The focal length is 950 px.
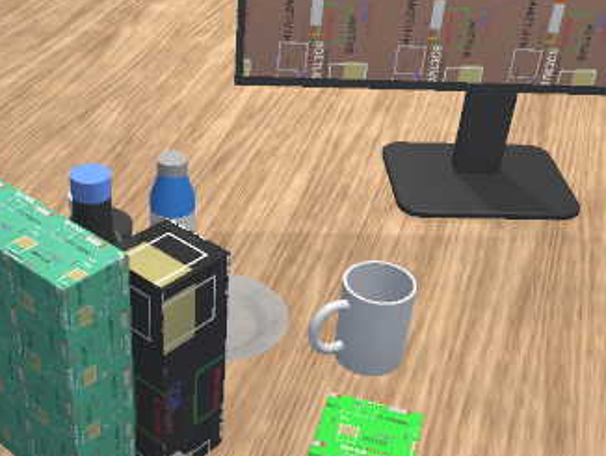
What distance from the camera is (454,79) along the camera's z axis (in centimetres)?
112.2

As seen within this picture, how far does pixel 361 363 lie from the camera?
2.875ft

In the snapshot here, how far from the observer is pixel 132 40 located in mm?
1496

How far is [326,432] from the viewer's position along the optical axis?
2.492 feet
